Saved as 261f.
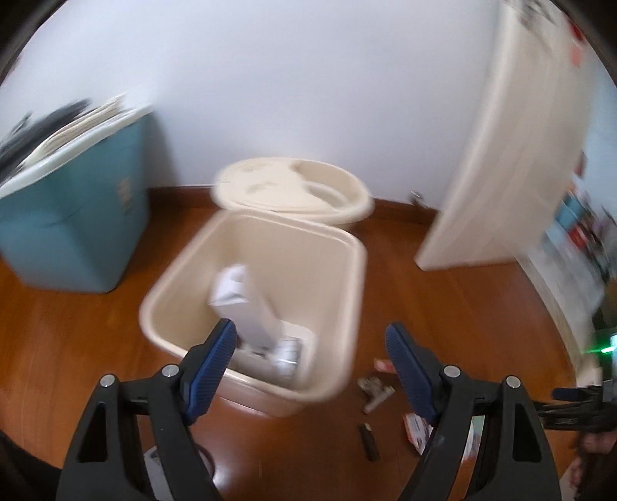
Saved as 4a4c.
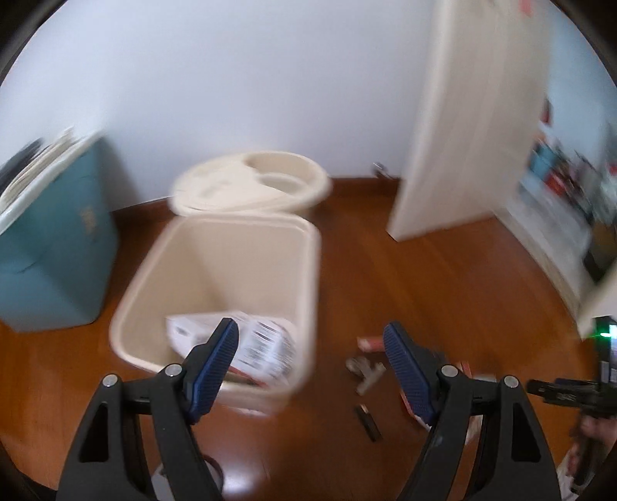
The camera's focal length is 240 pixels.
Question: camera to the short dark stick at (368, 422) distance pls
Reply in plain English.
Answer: The short dark stick at (368, 422) sits about 34.9 cm away.

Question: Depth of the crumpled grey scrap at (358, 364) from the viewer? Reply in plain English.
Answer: About 43.2 cm.

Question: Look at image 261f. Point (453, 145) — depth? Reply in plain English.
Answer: 67.2 cm.

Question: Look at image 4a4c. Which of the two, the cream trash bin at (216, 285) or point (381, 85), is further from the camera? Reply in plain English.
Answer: Point (381, 85), I'd say.

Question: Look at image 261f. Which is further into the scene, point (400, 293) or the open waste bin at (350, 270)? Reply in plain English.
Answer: It would be point (400, 293).

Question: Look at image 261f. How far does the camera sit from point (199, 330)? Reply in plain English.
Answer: Looks like 30.3 cm.

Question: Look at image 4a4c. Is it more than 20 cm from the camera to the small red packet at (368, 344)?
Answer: yes

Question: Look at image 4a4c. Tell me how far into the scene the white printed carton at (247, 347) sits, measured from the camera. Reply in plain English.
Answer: 38.1 cm or so.

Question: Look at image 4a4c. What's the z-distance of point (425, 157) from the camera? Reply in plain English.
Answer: That's 51.5 cm.

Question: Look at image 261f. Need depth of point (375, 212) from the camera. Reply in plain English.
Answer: Roughly 86.3 cm from the viewpoint.

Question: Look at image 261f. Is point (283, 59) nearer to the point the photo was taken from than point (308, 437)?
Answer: no

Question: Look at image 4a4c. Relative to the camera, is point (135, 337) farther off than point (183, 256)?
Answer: no

